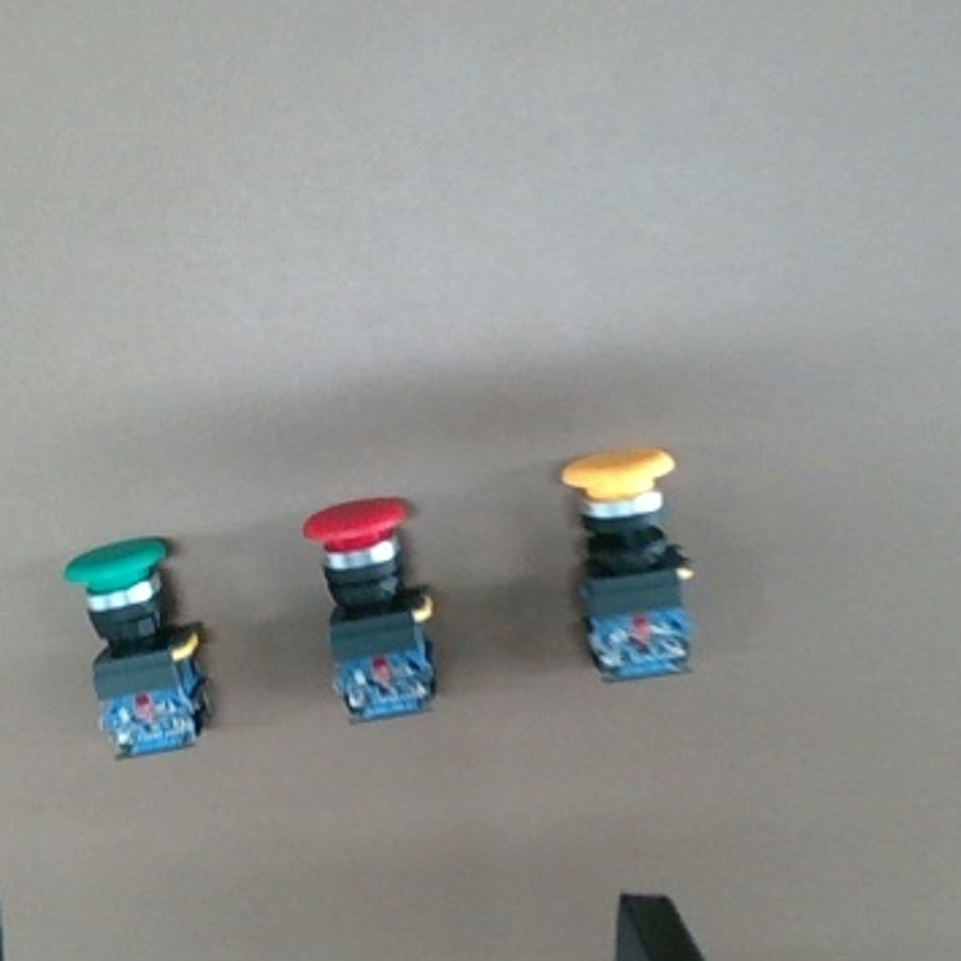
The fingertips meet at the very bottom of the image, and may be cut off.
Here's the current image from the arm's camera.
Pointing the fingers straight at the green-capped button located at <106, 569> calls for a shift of 0.090 metres left and 0.023 metres up.
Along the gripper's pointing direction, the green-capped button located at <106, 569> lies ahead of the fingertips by 0.224 metres.
